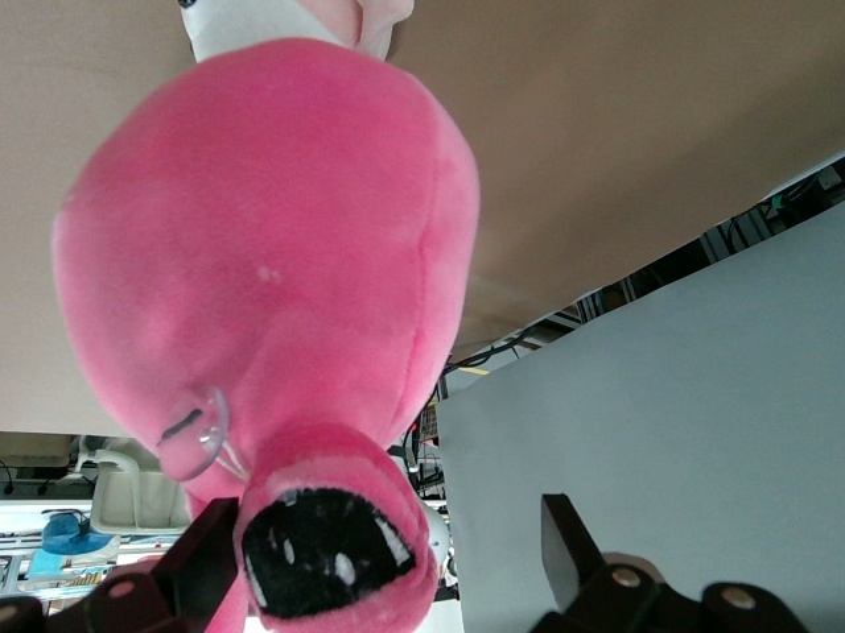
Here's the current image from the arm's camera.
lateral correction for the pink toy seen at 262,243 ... left: 1.5 in
